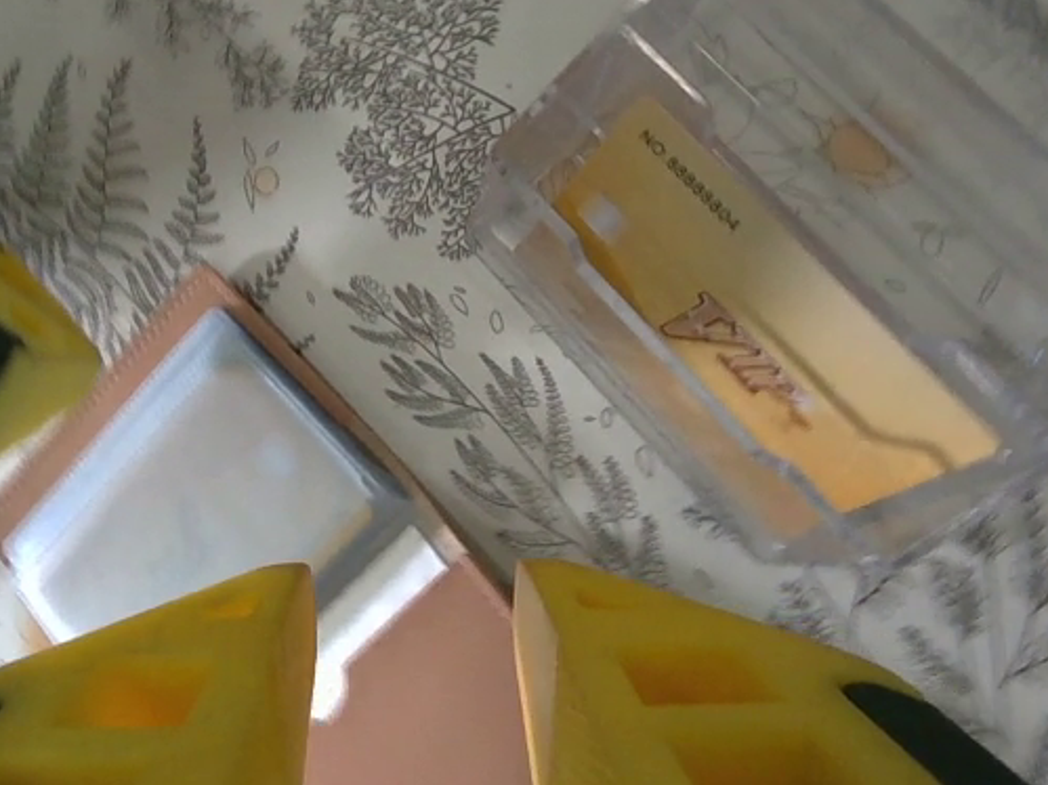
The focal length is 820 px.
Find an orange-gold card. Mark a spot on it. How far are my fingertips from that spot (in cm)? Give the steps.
Where the fingertips would meet: pixel (415, 601), depth: about 9.3 cm
Orange-gold card: pixel (773, 336), depth: about 15.0 cm
Forward = object depth - fingertip depth = 15.0 - 9.3 = 5.7 cm
Right of the fingertips: about 6.7 cm
Down from the fingertips: about -2.7 cm
Total distance = sqrt(forward^2 + right^2 + down^2) = sqrt(5.7^2 + 6.7^2 + (-2.7)^2) = 9.2 cm
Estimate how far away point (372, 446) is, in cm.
20.8
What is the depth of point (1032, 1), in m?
0.174
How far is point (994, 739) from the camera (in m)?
0.172
